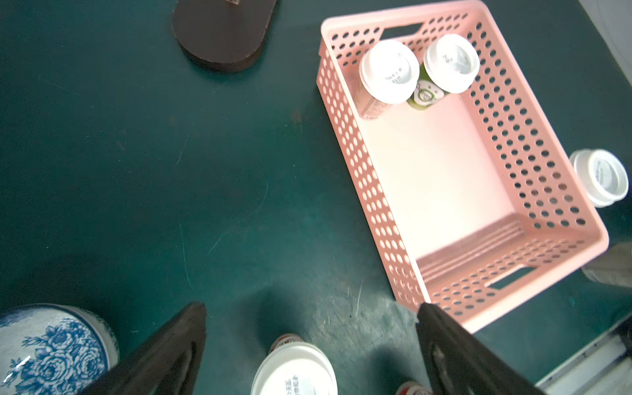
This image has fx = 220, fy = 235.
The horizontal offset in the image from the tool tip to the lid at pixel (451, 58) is 17.7 cm right.
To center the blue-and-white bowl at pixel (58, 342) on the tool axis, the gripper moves 23.6 cm left and 12.2 cm down.
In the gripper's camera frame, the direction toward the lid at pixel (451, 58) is up.
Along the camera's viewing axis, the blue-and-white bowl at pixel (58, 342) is 20.5 cm out.
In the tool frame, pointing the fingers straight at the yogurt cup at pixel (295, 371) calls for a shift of 1.4 cm left and 11.2 cm down.
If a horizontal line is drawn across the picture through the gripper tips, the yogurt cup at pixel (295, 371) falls below it.
